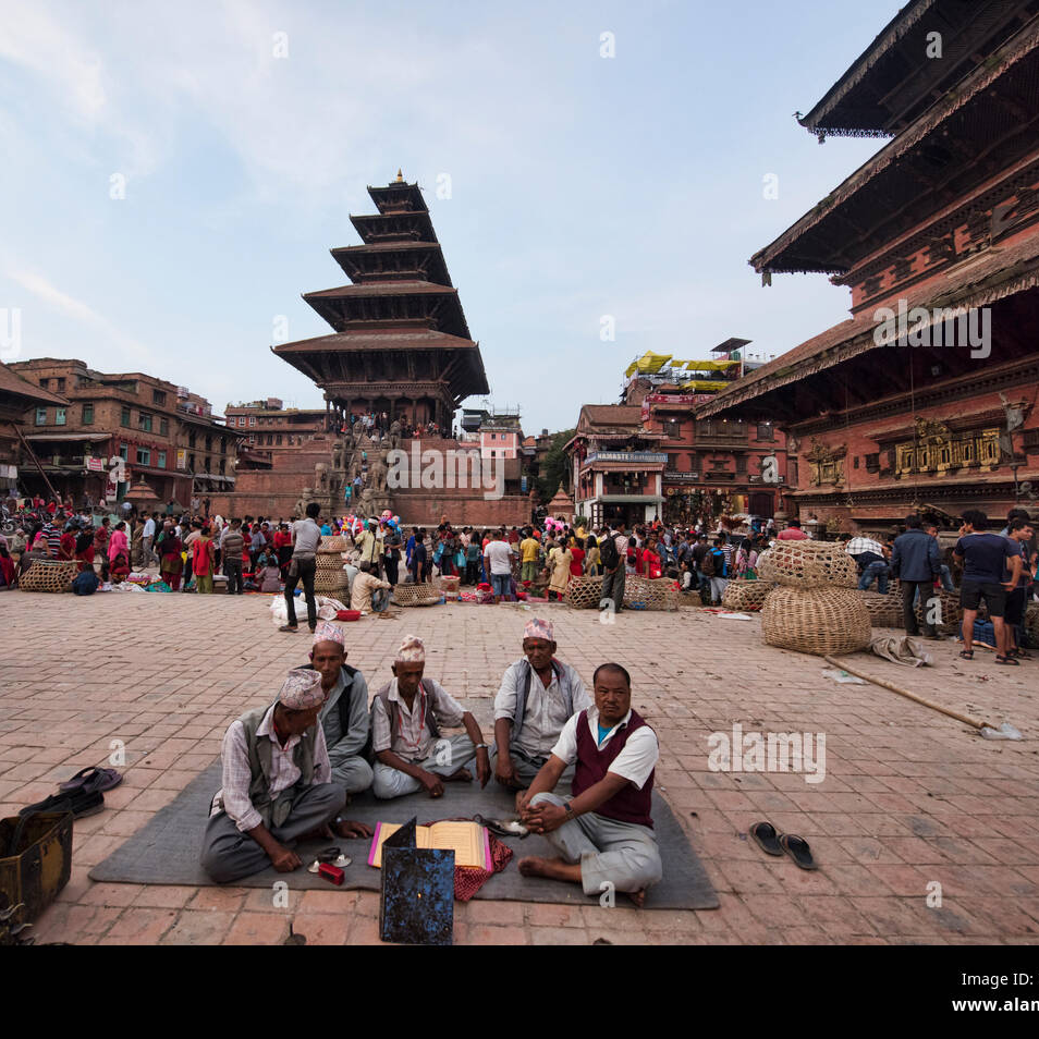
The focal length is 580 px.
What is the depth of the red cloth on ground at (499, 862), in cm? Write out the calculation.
Edge pixels: (454, 898), (508, 846)
Real size ≈ 32.6 cm
Size in the image = √((508 − 454)² + (898 − 846)²) = 75 px
Distance from the camera = focal length × real size ÷ size in the image = 580 × 32.6 ÷ 75 = 252.1 cm
